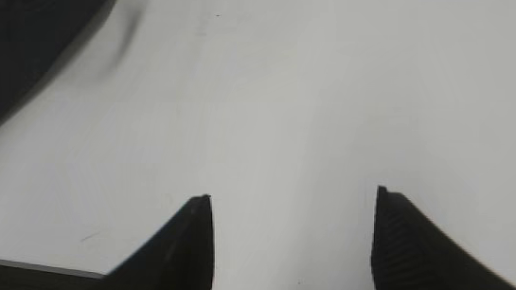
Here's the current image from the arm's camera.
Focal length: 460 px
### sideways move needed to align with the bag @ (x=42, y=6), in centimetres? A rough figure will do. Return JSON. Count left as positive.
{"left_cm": 20}

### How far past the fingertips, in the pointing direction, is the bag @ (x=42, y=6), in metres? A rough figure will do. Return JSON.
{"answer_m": 0.30}

